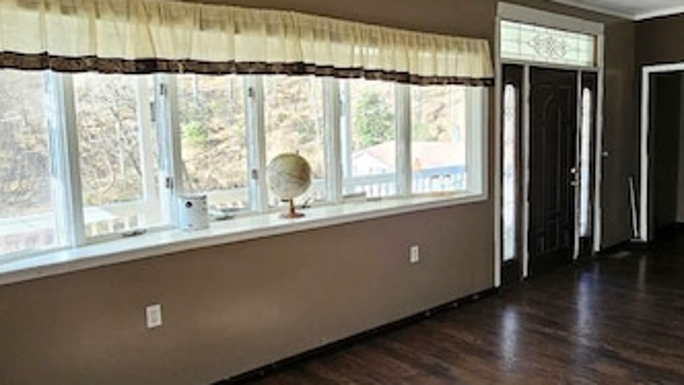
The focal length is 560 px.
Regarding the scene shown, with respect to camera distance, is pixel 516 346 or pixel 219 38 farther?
pixel 516 346

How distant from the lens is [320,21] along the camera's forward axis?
11.2 ft

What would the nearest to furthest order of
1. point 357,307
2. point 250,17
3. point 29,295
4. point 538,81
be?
point 29,295, point 250,17, point 357,307, point 538,81

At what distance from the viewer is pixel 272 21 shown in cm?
320

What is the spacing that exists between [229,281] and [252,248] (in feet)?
0.73

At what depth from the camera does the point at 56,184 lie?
279 cm

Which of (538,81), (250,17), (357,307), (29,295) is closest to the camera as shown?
(29,295)

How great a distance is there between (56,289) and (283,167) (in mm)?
1347

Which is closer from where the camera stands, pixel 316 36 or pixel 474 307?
pixel 316 36

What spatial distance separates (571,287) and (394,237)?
6.41ft

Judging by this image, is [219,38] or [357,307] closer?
[219,38]

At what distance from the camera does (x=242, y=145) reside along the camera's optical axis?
11.3 feet

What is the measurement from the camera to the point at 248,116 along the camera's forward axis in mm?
3413

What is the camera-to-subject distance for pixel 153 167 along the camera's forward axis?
3.12m

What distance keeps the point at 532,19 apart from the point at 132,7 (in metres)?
3.49

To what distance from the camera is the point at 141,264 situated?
2896 millimetres

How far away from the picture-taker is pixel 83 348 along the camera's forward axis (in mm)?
2766

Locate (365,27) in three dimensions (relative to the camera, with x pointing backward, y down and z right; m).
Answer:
(-3.63, -1.08, 0.17)

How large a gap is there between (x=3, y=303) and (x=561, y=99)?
4699 millimetres

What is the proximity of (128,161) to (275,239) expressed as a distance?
2.99ft

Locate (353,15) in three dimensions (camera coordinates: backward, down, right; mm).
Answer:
(-3639, -1163, 85)

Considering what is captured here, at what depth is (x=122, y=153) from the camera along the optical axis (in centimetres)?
298

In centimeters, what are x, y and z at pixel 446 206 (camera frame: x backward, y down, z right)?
(-433, 11, 83)
